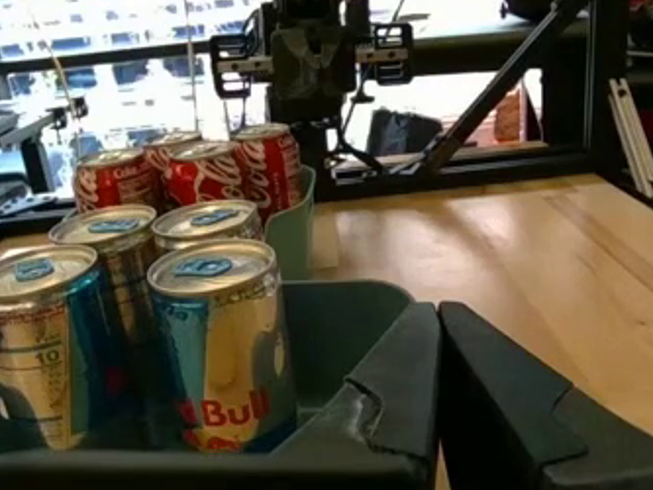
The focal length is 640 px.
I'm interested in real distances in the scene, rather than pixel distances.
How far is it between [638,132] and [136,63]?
3181 millimetres

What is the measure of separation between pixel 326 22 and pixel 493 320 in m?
0.301

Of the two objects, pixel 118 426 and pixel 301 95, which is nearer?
pixel 118 426

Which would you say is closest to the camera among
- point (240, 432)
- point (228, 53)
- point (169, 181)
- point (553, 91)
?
point (240, 432)

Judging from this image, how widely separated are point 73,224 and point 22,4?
144.17 inches

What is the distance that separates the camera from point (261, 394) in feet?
0.859

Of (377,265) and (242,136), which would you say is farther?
(377,265)

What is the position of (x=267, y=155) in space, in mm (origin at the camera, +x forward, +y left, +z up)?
(548, 50, 77)

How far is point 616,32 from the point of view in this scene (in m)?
0.739

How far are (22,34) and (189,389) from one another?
12.514ft

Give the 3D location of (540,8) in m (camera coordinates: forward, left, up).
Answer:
(1.122, -0.391, 0.431)

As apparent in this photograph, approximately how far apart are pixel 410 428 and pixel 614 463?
0.019m

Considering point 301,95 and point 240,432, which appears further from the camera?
point 301,95

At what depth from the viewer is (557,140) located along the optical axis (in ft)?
3.003

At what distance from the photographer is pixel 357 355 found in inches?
15.04

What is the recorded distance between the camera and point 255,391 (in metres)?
0.259

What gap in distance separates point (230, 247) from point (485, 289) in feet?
1.023

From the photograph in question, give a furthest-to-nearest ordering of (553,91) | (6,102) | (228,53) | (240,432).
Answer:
1. (6,102)
2. (553,91)
3. (228,53)
4. (240,432)

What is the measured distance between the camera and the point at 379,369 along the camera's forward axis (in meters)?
0.078

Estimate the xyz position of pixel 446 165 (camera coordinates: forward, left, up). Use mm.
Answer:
(829, -159, 105)

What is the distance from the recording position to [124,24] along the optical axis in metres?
3.420

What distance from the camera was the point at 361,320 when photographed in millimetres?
374

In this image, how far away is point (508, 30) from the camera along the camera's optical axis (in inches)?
42.17
